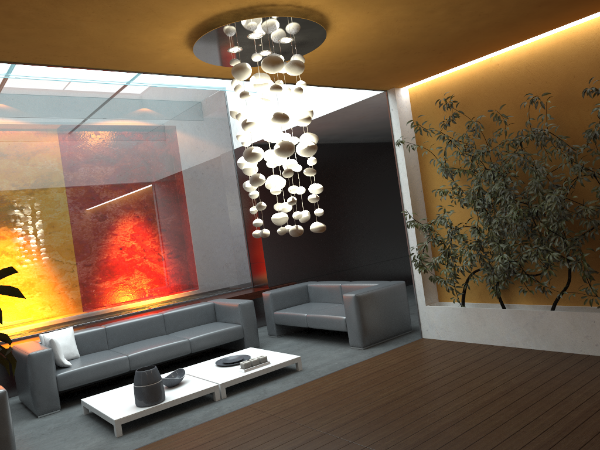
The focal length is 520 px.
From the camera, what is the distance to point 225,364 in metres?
5.71

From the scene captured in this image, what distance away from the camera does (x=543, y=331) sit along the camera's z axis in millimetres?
5035

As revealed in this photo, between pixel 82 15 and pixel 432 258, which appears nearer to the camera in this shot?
pixel 82 15

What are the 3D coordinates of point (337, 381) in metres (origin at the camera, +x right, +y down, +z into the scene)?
(0.36, 1.50, 5.00)

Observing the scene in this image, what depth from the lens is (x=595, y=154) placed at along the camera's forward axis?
4733mm

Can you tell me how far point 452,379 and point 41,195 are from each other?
18.7ft

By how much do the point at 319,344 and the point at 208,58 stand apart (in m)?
3.98

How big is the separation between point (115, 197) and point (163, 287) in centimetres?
154

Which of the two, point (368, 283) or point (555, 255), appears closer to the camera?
point (555, 255)

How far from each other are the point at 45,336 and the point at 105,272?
1.86 m

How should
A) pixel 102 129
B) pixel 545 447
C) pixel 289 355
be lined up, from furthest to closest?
pixel 102 129, pixel 289 355, pixel 545 447

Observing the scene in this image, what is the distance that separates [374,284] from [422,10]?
3.74 m

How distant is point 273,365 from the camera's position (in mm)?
5390

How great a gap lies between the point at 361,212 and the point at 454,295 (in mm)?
4425

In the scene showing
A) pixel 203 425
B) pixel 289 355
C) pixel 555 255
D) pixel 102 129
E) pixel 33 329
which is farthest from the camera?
pixel 102 129

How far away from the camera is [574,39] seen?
4760 mm

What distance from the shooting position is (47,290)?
22.9 ft

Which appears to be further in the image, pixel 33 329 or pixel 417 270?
pixel 33 329

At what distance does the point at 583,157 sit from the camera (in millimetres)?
4810

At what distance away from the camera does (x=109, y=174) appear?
7.64 meters

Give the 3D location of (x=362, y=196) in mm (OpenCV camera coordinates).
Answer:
(1233, -556, 10168)

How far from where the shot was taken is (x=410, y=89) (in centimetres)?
625

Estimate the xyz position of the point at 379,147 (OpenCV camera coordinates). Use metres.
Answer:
(1.63, -1.58, 10.59)
